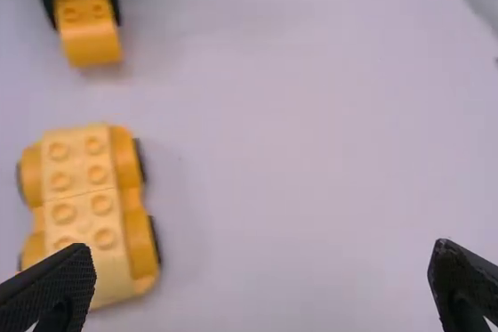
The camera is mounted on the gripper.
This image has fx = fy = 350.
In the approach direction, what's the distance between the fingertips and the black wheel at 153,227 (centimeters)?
About 7.8 cm.
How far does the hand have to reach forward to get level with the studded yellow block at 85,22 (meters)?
About 0.154 m.
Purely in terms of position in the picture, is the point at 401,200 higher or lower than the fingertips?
Higher.
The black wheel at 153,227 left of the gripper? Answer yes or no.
Yes.
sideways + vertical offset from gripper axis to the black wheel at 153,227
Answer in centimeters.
Left: 5.8 cm / down: 5.6 cm.
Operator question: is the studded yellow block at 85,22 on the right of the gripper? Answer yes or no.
No.
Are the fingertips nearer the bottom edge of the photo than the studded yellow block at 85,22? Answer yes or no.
Yes.
